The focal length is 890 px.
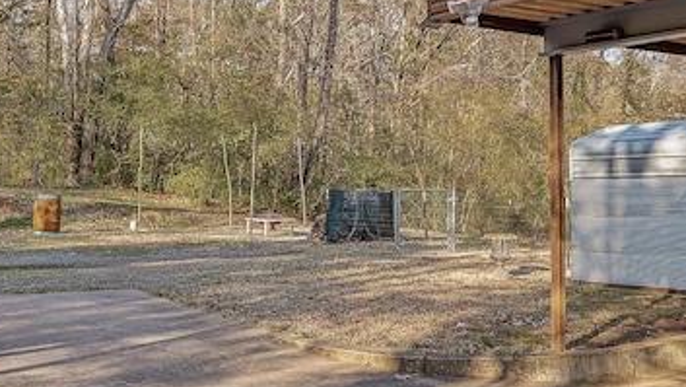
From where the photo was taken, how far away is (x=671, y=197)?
1041 centimetres

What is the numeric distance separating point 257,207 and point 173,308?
52.3 feet

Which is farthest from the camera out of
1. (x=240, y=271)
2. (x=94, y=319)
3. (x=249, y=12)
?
(x=249, y=12)

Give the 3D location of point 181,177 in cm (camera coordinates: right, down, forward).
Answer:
(-445, -43, 2432)

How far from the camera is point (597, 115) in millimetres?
20990

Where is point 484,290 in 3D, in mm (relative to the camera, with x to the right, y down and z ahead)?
(1582, 1092, 10311)

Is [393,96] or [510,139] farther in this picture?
[393,96]

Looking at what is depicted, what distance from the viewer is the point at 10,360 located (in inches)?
251

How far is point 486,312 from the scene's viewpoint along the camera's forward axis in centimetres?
873

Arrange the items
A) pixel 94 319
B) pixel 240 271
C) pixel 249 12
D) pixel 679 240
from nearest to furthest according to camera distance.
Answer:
pixel 94 319
pixel 679 240
pixel 240 271
pixel 249 12

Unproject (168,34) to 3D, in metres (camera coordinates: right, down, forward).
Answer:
(-6.34, -5.79, 31.88)

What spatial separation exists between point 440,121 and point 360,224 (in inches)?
241

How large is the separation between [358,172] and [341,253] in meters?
9.58

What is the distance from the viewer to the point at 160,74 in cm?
2593

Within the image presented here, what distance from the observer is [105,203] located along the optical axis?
71.1 ft

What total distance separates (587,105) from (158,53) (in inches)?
546

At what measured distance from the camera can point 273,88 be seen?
27742mm

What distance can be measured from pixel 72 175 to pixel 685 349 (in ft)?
71.5

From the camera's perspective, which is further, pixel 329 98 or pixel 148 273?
pixel 329 98

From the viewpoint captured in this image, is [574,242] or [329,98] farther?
[329,98]

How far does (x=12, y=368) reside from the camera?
616 cm

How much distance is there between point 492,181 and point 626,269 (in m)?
11.5

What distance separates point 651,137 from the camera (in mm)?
10848
